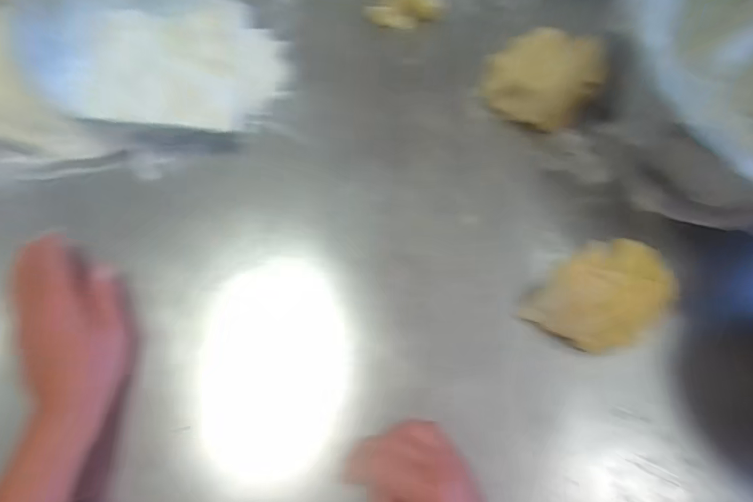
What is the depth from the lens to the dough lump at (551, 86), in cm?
45.0
